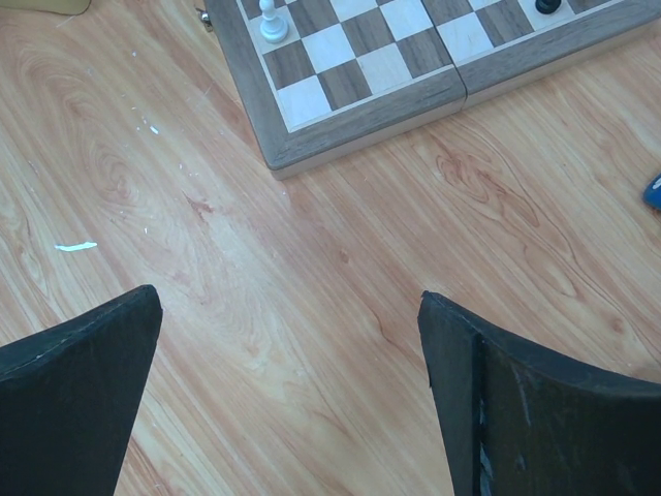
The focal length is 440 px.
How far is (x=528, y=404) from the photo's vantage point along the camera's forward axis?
0.08 m

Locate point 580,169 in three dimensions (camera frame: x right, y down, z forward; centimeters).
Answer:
(17.2, -5.4, 31.4)

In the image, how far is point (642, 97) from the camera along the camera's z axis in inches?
12.61

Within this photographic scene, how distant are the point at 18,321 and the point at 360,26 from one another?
1.084ft

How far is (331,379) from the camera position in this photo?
0.30 metres

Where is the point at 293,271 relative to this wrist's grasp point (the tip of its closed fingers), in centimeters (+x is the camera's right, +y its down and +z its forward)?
(-1.2, -0.1, 16.3)

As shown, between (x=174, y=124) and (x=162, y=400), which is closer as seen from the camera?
(x=162, y=400)

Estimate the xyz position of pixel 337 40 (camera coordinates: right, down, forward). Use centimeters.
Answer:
(0.4, -14.6, 31.2)

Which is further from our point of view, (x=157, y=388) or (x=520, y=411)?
(x=157, y=388)

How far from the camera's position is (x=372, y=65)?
308 mm

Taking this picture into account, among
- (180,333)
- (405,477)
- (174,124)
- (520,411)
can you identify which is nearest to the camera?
(520,411)

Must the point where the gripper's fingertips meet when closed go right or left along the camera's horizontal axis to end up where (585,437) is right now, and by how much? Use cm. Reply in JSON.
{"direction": "right", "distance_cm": 4.9}

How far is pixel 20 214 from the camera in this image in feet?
1.08

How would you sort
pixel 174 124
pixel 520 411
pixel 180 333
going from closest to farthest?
pixel 520 411 → pixel 180 333 → pixel 174 124

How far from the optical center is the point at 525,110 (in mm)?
323

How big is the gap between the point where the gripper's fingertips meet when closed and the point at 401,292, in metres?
0.17

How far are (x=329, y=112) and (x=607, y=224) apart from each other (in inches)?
7.96

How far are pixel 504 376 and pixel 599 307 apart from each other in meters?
0.26

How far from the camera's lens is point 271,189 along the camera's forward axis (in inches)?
12.68

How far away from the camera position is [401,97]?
302 millimetres

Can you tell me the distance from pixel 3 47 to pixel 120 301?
0.37m

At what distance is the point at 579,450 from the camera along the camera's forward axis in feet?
0.21

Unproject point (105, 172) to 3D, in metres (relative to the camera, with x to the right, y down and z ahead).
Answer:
(-0.173, -0.059, 0.331)

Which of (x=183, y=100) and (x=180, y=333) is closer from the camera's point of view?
(x=180, y=333)

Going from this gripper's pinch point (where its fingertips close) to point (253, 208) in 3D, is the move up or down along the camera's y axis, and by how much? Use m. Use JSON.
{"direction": "up", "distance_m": 0.046}

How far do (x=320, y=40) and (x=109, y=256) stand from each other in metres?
0.22

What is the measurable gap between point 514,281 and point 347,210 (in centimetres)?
12.3
